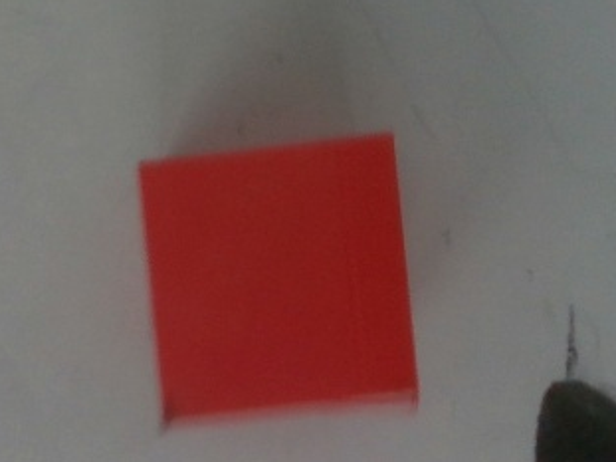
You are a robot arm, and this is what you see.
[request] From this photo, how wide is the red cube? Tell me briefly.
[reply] Close to 2.0 inches.
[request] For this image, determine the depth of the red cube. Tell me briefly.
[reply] Approximately 7.0 inches.
